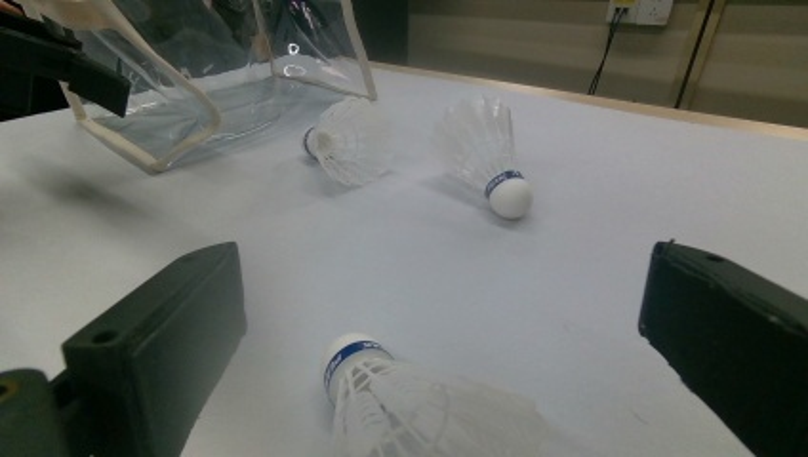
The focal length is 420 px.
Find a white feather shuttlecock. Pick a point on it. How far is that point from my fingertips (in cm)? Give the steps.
Where the fingertips would meet: at (436, 252), depth ≈ 11.2 cm
White feather shuttlecock: at (345, 141), depth ≈ 30.8 cm
Ahead = object depth − fingertip depth = 30.8 − 11.2 = 19.6 cm
Right of the fingertips ≈ -5.2 cm
Down from the fingertips ≈ -7.0 cm
Total distance = √(ahead² + right² + down²) = √(19.6² + (-5.2)² + (-7.0)²) = 21.5 cm
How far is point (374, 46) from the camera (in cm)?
133.0
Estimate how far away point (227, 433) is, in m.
0.150
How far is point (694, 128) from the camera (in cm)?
36.0
